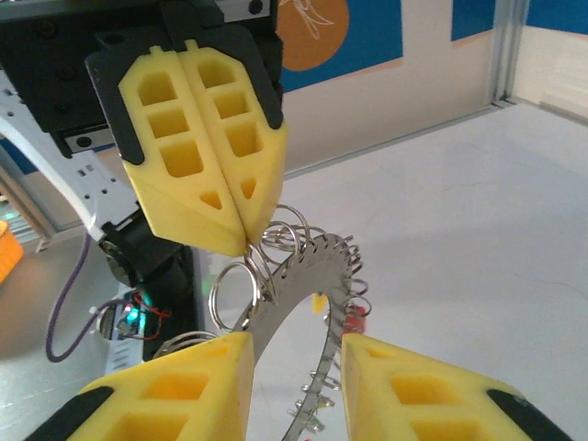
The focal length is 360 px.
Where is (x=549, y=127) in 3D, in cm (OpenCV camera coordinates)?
(47.2, -17.1, 65.4)

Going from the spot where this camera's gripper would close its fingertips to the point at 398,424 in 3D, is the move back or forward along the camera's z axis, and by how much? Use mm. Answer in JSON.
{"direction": "back", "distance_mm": 39}

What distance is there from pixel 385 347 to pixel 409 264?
1.347 ft

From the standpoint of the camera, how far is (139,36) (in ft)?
0.38

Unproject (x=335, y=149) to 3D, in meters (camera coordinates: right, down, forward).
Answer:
(0.097, -0.159, 0.808)

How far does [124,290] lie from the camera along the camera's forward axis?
1.781 feet

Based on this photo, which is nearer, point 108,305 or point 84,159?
point 84,159

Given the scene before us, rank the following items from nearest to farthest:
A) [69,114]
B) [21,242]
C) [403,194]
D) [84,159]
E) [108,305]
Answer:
[69,114], [84,159], [108,305], [403,194], [21,242]

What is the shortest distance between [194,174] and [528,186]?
58.1 cm

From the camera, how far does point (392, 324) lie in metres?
0.41

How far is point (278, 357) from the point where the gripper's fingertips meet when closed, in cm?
33.1

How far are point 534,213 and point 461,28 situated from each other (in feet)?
1.48

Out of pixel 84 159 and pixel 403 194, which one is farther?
pixel 403 194

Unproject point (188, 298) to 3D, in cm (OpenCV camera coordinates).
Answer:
(-14.1, 10.6, 49.3)

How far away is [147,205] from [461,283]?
16.28 inches

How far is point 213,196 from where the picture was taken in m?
0.10

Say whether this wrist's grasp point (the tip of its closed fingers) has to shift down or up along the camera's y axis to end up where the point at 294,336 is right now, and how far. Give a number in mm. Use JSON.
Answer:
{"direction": "down", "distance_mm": 102}

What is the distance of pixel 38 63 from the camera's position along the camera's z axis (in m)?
0.12

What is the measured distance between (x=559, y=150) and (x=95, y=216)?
2.294 ft

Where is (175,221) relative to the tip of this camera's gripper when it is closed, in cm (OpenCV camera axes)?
(-3.6, -3.3, 1.4)

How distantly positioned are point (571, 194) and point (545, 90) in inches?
13.21

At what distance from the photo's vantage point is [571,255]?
1.403 feet

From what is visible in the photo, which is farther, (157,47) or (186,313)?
(186,313)

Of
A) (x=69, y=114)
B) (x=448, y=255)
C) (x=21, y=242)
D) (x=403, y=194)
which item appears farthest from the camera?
(x=21, y=242)

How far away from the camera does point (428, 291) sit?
430 mm

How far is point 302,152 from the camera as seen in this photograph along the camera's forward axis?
787 millimetres

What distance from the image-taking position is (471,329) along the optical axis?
1.253 feet
